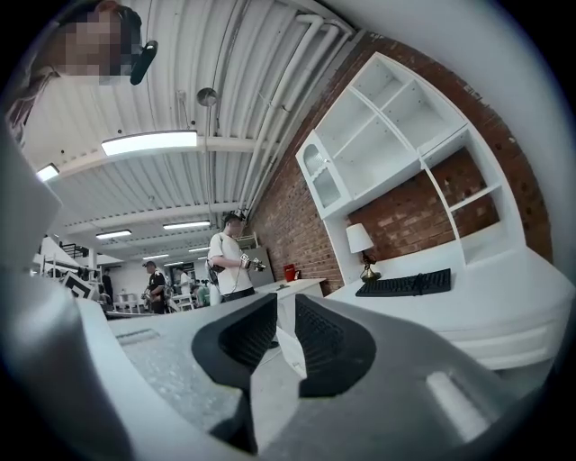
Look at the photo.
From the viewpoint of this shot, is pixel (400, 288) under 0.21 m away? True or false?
false
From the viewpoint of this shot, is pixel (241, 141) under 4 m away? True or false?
true
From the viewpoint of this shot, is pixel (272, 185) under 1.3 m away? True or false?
false
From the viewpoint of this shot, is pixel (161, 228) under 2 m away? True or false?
false
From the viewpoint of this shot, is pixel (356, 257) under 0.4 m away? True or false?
false
